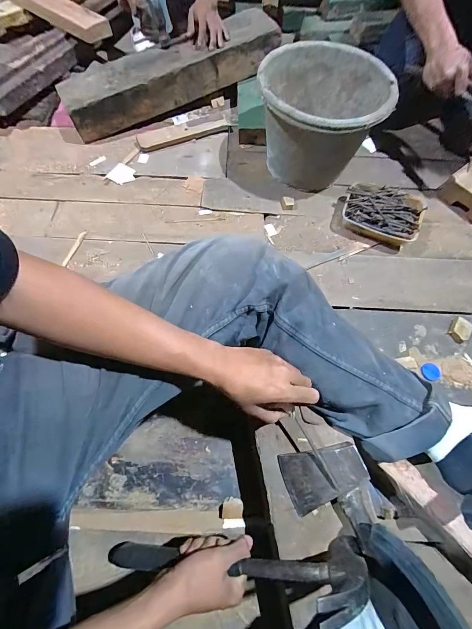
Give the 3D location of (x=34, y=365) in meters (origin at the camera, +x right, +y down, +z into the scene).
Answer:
(-0.219, 0.055, 0.321)

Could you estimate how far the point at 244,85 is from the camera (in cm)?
86.0

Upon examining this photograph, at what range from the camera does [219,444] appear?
1.672ft

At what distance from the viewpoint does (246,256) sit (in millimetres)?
380

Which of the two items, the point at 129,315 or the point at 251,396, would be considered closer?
the point at 129,315

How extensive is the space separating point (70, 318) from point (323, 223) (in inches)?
24.41

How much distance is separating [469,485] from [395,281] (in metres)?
0.401

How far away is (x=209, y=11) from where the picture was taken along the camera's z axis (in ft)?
2.584

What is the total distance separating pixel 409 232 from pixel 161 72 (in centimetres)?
75.5

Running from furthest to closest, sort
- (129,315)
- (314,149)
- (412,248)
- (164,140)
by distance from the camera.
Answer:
(164,140) → (412,248) → (314,149) → (129,315)

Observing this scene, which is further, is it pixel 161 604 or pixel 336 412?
pixel 336 412

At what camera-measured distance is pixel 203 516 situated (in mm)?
466

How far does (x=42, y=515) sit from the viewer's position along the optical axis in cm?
29.9

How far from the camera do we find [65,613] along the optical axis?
1.007ft

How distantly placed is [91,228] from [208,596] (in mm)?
707

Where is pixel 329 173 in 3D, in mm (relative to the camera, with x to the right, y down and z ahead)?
(229, -346, 725)

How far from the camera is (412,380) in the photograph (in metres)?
0.425

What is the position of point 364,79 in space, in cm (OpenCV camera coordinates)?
(30.3, -55.5, 69.7)

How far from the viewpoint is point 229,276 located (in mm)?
375

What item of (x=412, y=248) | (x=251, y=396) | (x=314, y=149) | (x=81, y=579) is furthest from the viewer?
(x=412, y=248)

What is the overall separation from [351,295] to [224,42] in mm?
755

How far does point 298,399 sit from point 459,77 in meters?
0.767

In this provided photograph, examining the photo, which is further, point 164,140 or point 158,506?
point 164,140
